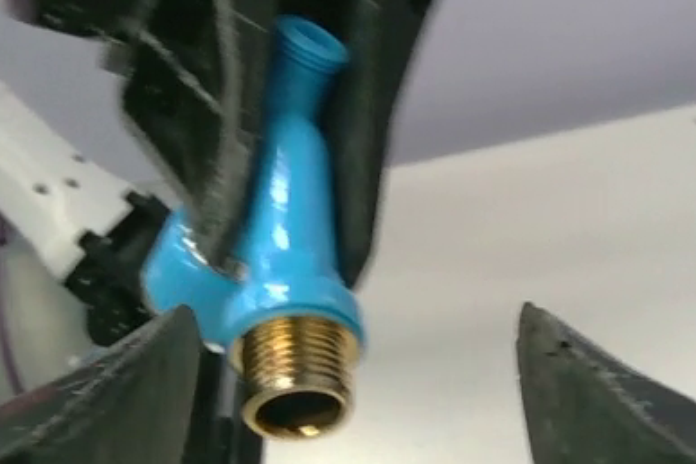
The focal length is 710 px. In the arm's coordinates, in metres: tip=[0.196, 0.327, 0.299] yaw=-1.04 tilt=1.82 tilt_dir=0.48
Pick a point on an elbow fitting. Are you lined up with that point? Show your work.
Elbow fitting: pixel (283, 321)
Going straight down, the gripper lands at: (359, 324)
Gap right in the picture: about -0.010 m
Gap up in the picture: about -0.015 m
Picture right, in the arm's axes = (cos(yaw), sin(yaw)) = (cos(-1.04), sin(-1.04)) = (0.506, -0.862)
Picture up, in the arm's axes = (-sin(yaw), cos(yaw)) = (0.862, 0.506)
Move = gap right * picture right + gap up * picture up = -0.010 * (0.506, -0.862) + (-0.015) * (0.862, 0.506) = (-0.018, 0.001) m
Goal = tip + move = (0.196, 0.327) + (-0.018, 0.001) = (0.178, 0.328) m
Distance to move = sqrt((-0.018)^2 + 0.001^2) = 0.018 m
Lined up (within 0.02 m)? 0.018 < 0.02, so yes
